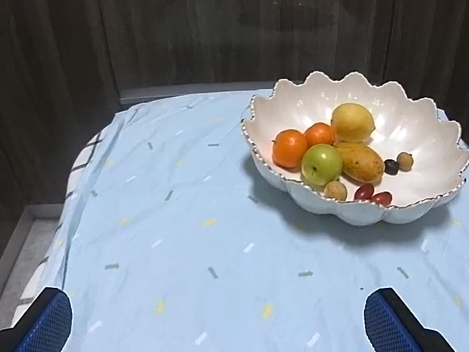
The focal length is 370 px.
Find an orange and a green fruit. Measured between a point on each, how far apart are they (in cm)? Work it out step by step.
Orange: pixel (289, 147), depth ≈ 42.9 cm
Green fruit: pixel (322, 163), depth ≈ 40.1 cm
Offset in the image plane ≈ 3.9 cm
Depth offset = 42.9 − 40.1 = 2.8 cm
Distance = √(offset in the image plane² + depth offset²) = √(3.9² + 2.8²) = 4.8 cm
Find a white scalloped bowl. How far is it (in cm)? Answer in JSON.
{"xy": [408, 126], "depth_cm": 47.0}
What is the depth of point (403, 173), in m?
0.432
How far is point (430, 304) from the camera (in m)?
0.295
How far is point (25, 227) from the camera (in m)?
1.018
